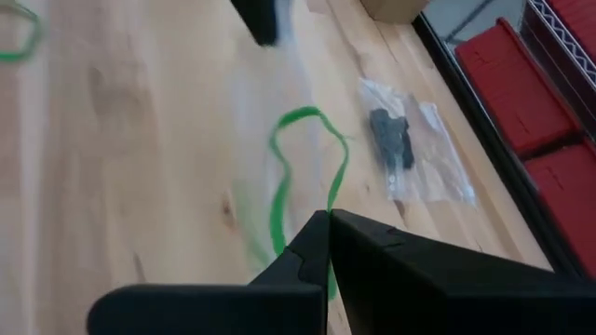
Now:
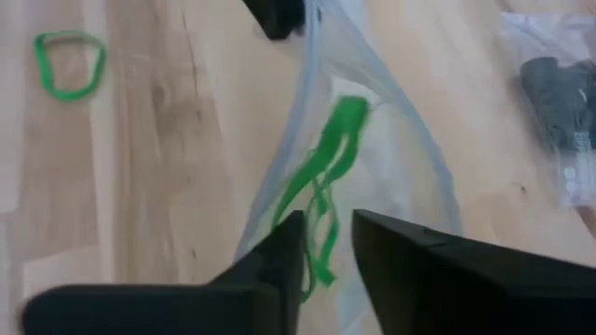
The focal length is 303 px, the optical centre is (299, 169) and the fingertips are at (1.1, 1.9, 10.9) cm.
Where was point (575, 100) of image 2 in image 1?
[396, 138]
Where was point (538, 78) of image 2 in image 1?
[378, 120]
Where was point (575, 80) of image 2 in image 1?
[397, 127]
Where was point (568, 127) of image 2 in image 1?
[392, 151]
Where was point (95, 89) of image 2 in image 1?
[27, 58]
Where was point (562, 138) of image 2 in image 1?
[389, 157]
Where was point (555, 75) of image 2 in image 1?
[387, 121]
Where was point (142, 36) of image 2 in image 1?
[84, 25]
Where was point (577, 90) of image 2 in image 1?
[398, 133]
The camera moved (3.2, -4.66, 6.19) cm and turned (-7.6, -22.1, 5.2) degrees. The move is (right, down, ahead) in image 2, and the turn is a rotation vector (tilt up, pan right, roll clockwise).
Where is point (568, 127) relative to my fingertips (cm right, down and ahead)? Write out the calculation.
Match in image 1: (392, 151)
Lens distortion: small
Without the rotation = (392, 151) rotated by (7.6, 22.1, -5.2) degrees = (545, 84)
Shift in y = 84 - 127 = -43 px
Pixels from centre = 84 - 169 = -85 px
Depth = (focal length * move down - pixels from centre * move ahead) / shift = (303 * (-4.66) - (-85) * 6.19) / (-43) = (-1411.98 - (-526.15)) / (-43) = -885.83 / (-43) = 20.6 cm
Right of the camera: about 18.5 cm
Down from the camera: about -2.9 cm
Offset = (right, down, depth) - fingertips = (18.5, -2.9, 20.6) - (1.1, 1.9, 10.9) = (17.4, -4.8, 9.7) cm
Between the fingers? no
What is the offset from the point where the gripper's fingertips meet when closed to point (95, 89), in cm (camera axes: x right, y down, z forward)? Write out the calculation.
Match in image 1: (27, 58)
Lens distortion: small
Without the rotation = (27, 58) rotated by (7.6, 22.1, -5.2) degrees = (174, 57)
Shift in x = 174 - 95 = 79 px
Pixels from centre = 174 - 299 = -125 px
Depth = (focal length * move right - pixels from centre * move ahead) / shift = (303 * 3.2 - (-125) * 6.19) / 79 = (969.6 - (-773.75)) / 79 = 1743.35 / 79 = 22.1 cm
Right of the camera: about -15.1 cm
Down from the camera: about -5.9 cm
Offset = (right, down, depth) - fingertips = (-15.1, -5.9, 22.1) - (1.1, 1.9, 10.9) = (-16.2, -7.8, 11.2) cm
Between the fingers? no
